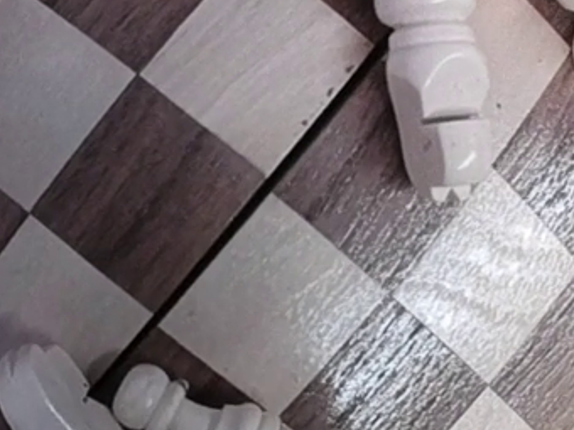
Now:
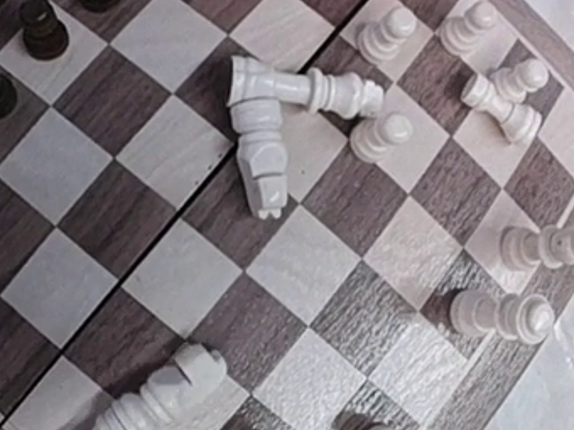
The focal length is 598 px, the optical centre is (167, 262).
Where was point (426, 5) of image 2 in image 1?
out of view
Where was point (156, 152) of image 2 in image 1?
[220, 61]
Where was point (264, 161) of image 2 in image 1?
[446, 85]
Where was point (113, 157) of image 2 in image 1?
[137, 73]
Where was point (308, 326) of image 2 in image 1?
[487, 384]
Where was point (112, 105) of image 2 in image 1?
out of view
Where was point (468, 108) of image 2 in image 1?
out of view
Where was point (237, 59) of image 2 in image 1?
out of view
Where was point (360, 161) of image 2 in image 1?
out of view
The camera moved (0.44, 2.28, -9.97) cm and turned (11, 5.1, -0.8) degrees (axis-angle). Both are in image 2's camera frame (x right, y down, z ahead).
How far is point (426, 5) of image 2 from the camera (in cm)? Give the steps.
Same point in image 1: out of view, so can't triangulate
Estimated depth ≈ 20.8 cm
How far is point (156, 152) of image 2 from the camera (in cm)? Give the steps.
Same point in image 1: (220, 61)
Lens distortion: too large to triangulate
Estimated depth ≈ 20.2 cm
